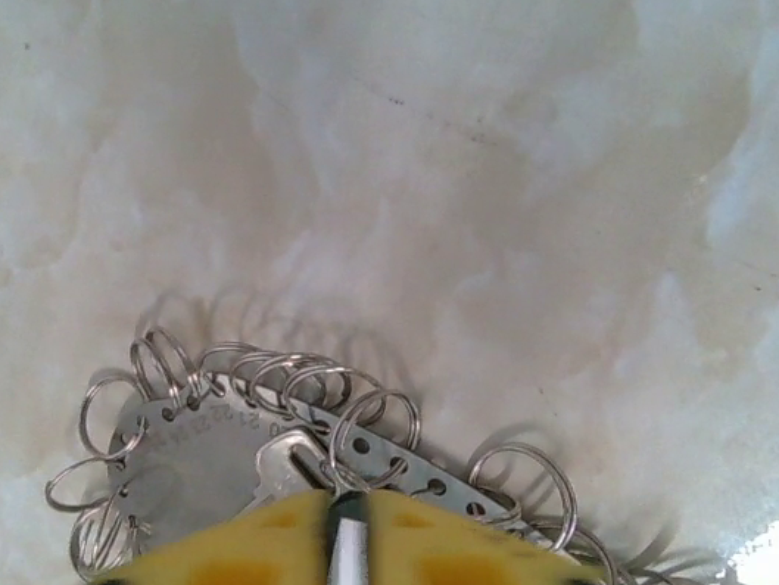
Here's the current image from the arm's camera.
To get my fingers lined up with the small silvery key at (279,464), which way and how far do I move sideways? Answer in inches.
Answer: My estimate is 0.6 inches left.
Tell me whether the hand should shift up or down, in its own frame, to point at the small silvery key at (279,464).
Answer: It's down.
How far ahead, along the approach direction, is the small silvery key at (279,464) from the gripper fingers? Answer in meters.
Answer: About 0.041 meters.
